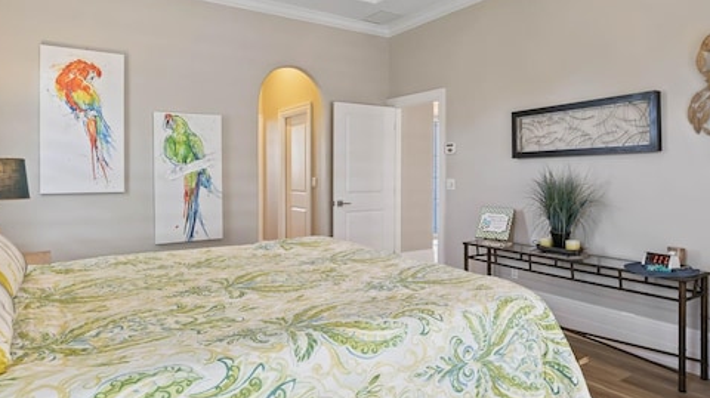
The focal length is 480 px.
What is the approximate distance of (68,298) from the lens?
75.4 inches

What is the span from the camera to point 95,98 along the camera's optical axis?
4.03m

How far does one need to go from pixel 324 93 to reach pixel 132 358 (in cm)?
419

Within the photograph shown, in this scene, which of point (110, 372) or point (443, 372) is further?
point (443, 372)

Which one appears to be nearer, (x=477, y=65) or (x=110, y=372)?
(x=110, y=372)

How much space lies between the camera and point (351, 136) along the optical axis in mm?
5196

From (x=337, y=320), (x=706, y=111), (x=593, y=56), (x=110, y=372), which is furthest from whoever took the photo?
(x=593, y=56)

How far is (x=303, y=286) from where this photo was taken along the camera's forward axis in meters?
2.06

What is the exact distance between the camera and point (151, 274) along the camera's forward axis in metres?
2.33

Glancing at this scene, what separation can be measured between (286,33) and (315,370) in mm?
4184

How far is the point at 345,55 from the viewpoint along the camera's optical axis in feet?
17.3

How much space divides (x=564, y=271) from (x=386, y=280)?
2173mm

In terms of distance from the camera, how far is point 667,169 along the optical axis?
3.02 m

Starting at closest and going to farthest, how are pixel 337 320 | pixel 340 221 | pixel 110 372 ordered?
pixel 110 372 → pixel 337 320 → pixel 340 221

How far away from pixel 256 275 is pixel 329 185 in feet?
9.98

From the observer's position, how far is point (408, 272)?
7.40ft

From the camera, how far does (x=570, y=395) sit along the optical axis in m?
1.85

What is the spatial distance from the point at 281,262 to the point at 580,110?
8.21 feet

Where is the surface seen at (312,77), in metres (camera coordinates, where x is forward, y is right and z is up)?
(5.08, -0.44, 1.29)

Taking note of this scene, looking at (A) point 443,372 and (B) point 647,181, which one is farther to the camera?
(B) point 647,181

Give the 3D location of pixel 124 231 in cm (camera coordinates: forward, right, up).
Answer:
(421, -196, -27)

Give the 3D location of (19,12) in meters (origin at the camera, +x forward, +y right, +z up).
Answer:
(3.78, -2.57, 1.44)

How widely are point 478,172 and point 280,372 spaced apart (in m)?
3.46
